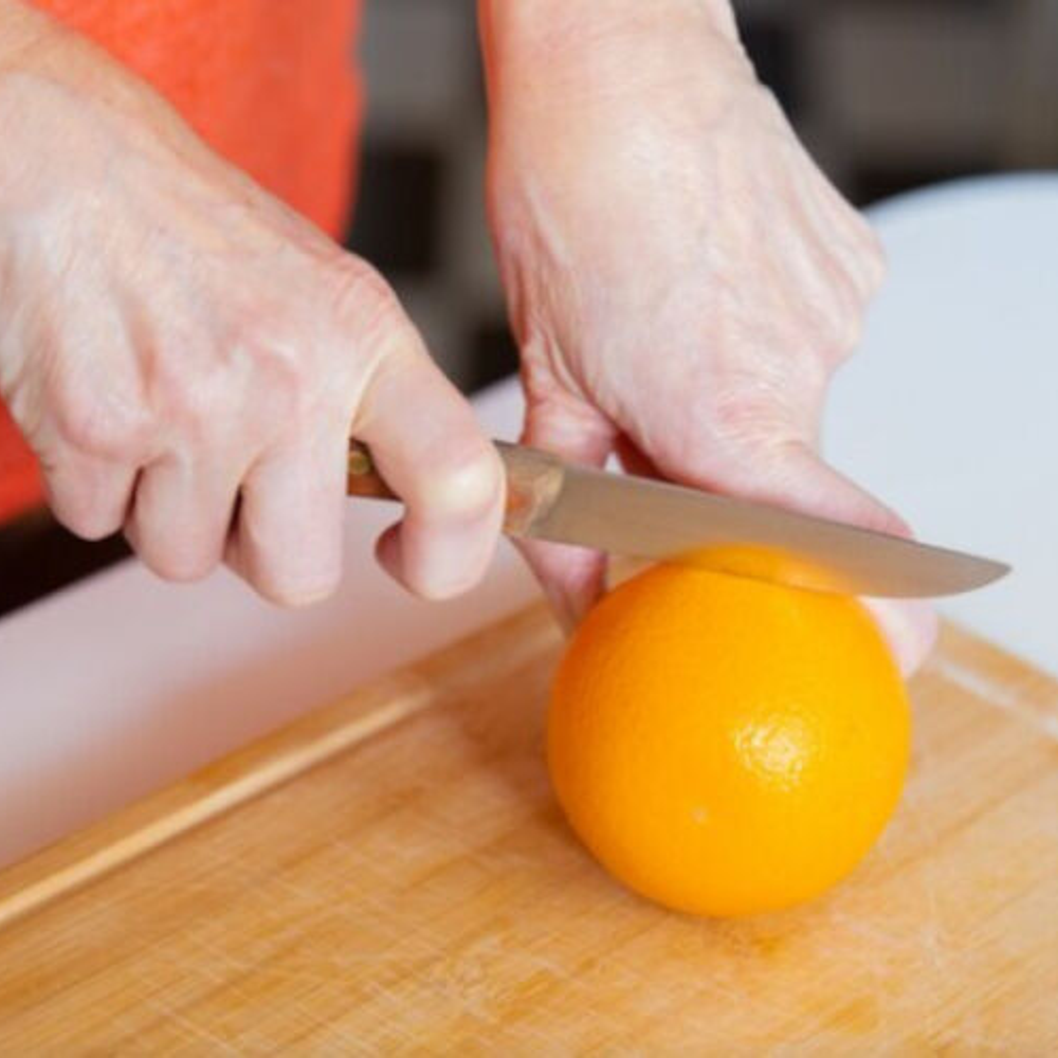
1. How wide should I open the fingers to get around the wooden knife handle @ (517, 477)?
About 0.020 m across.
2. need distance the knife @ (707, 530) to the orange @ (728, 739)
Around 0.057 m.
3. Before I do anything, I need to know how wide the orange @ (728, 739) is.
About 0.077 m.
